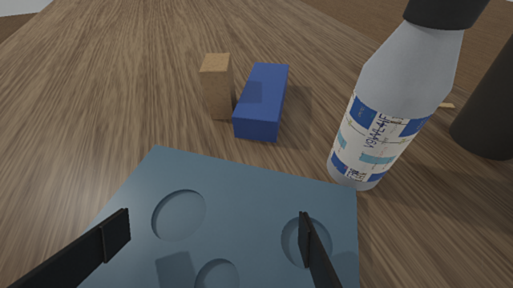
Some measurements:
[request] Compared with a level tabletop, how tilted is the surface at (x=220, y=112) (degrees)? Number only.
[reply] 90
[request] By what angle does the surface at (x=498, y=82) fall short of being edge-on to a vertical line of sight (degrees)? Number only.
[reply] 7
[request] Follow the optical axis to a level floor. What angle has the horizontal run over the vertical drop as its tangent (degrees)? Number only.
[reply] 42
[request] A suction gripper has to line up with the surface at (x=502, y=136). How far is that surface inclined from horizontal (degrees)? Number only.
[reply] 83
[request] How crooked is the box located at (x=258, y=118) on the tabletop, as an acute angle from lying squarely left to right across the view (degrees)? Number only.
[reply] 78
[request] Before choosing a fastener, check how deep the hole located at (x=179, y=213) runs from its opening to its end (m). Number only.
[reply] 0.003
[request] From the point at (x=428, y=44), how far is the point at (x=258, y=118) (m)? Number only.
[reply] 0.135
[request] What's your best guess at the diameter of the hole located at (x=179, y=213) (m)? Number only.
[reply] 0.043
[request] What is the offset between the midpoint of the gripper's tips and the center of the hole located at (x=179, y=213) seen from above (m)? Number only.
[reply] 0.039
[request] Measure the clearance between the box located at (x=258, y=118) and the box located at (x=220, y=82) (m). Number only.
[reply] 0.009
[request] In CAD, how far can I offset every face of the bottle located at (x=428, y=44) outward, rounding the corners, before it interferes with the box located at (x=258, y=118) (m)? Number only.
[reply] 0.055
